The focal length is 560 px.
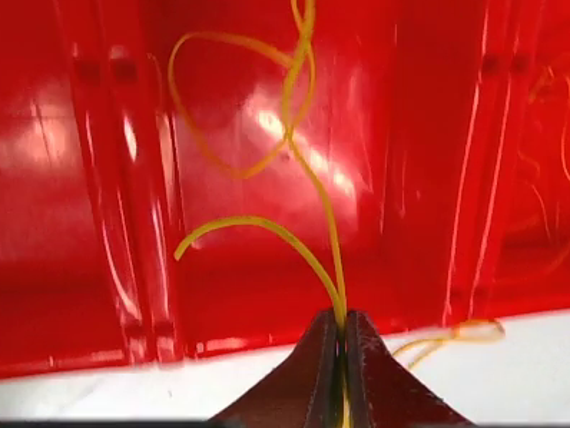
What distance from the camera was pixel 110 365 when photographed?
0.802 feet

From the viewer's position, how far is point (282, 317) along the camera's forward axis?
0.258 m

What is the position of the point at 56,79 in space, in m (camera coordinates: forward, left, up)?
(0.232, 0.088, 0.052)

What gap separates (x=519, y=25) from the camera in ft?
0.557

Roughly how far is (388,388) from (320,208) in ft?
0.609

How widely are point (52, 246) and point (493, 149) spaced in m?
0.193

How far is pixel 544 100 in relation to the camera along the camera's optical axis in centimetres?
25.9

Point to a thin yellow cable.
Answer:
(330, 218)

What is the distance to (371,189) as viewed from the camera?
0.882 feet

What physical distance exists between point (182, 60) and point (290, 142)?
2.18 inches

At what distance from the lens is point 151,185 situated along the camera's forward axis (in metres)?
0.175

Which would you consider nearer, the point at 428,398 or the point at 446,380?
the point at 428,398

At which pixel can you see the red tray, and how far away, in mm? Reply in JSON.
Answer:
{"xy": [17, 162], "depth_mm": 244}

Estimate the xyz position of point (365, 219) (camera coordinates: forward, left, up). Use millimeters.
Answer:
(275, -40, -3)

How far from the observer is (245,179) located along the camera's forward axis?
0.847 feet

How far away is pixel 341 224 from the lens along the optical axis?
0.902ft

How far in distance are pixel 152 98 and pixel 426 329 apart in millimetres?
144

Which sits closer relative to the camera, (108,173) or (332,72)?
(108,173)

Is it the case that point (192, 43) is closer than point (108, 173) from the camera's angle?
No
